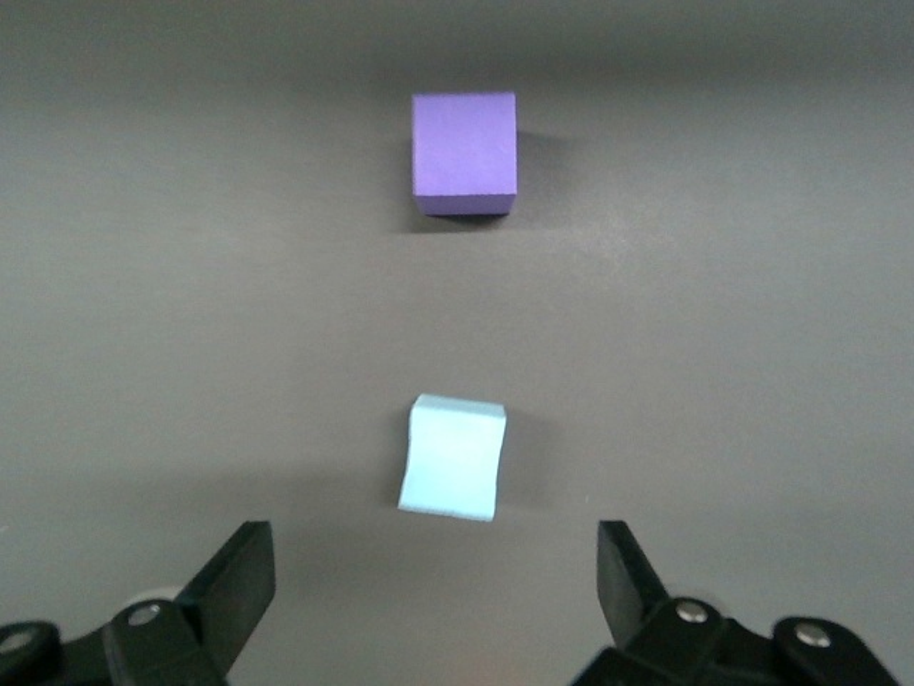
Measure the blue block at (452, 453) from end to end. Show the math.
Physical span ≈ 7.8 cm
Opposite edges: (445, 514), (460, 398)
Span in the image = sqrt((460 - 445)^2 + (514 - 398)^2) = 117 px
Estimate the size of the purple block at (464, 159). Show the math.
Physical span ≈ 7.4 cm
Opposite edges: (463, 93), (466, 214)
Span in the image = sqrt((466 - 463)^2 + (214 - 93)^2) = 121 px
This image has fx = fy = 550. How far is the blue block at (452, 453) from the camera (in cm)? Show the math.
Distance = focal length * physical span / span in the image = 550 * 7.8 / 117 = 36.7 cm
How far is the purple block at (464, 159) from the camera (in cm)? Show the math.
Distance = focal length * physical span / span in the image = 550 * 7.4 / 121 = 33.6 cm
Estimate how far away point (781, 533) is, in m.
0.391
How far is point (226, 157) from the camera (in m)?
0.390
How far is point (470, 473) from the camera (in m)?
0.359
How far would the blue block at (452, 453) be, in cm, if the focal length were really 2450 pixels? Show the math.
Distance = focal length * physical span / span in the image = 2450 * 7.8 / 117 = 163.3 cm
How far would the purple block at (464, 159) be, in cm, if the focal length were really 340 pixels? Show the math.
Distance = focal length * physical span / span in the image = 340 * 7.4 / 121 = 20.8 cm
